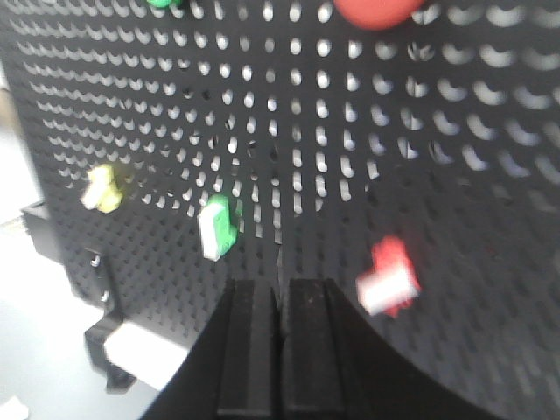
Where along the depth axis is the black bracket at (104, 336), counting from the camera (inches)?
17.8in
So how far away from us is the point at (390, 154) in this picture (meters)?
0.227m
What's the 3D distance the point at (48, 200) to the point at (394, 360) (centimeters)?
44.9cm
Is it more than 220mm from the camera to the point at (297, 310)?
no
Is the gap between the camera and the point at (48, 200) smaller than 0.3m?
no
